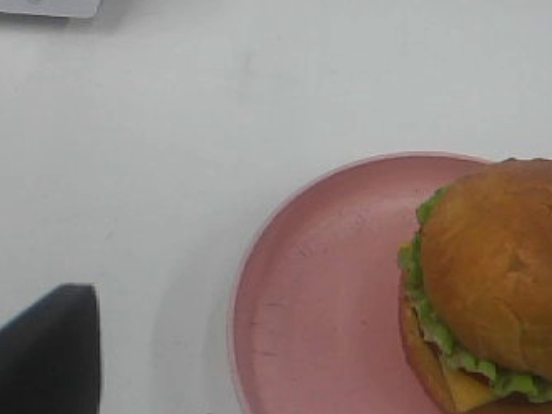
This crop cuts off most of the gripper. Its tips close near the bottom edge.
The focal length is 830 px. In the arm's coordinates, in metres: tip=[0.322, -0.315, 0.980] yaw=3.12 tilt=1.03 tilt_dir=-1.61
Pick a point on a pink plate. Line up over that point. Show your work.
Pink plate: at (345, 381)
Spot straight below the gripper: below the image
Gap right in the image ≈ 0.009 m
Gap up in the image ≈ 0.094 m
Image right, in the arm's axes = (cos(yaw), sin(yaw)) = (cos(3.12), sin(3.12)) = (-1.000, 0.022)
Image up, in the arm's axes = (-sin(yaw), cos(yaw)) = (-0.022, -1.000)
Move = gap right · image right + gap up · image up = 0.009 · (-1.000, 0.022) + 0.094 · (-0.022, -1.000) = (-0.011, -0.094) m
Goal = tip + move = (0.322, -0.315) + (-0.011, -0.094) = (0.311, -0.409) m
Distance to move = √((-0.011)² + (-0.094)²) = 0.095 m
Lined up to begin with (within 0.02 m)? 0.095 ≥ 0.02, so no
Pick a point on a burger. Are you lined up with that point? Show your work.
Burger: at (536, 286)
Spot straight below the gripper: below the image
Gap right in the image ≈ 0.071 m
Gap up in the image ≈ 0.095 m
Image right, in the arm's axes = (cos(yaw), sin(yaw)) = (cos(3.12), sin(3.12)) = (-1.000, 0.022)
Image up, in the arm's axes = (-sin(yaw), cos(yaw)) = (-0.022, -1.000)
Move = gap right · image right + gap up · image up = 0.071 · (-1.000, 0.022) + 0.095 · (-0.022, -1.000) = (-0.073, -0.093) m
Goal = tip + move = (0.322, -0.315) + (-0.073, -0.093) = (0.249, -0.408) m
Distance to move = √((-0.073)² + (-0.093)²) = 0.118 m
Lined up (within 0.02 m)? 0.118 ≥ 0.02, so no
